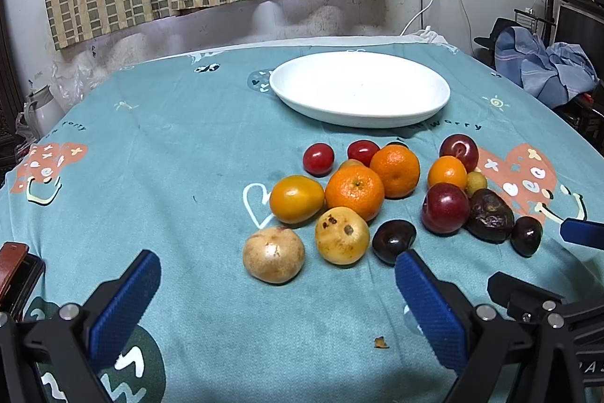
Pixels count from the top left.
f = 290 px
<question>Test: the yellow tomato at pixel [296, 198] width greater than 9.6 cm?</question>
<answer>no</answer>
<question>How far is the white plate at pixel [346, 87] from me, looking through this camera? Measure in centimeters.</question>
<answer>42.1 cm</answer>
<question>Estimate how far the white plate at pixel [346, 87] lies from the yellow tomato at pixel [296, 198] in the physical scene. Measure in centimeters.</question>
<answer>27.2 cm</answer>
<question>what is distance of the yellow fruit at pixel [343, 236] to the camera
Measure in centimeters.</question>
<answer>17.8 cm</answer>
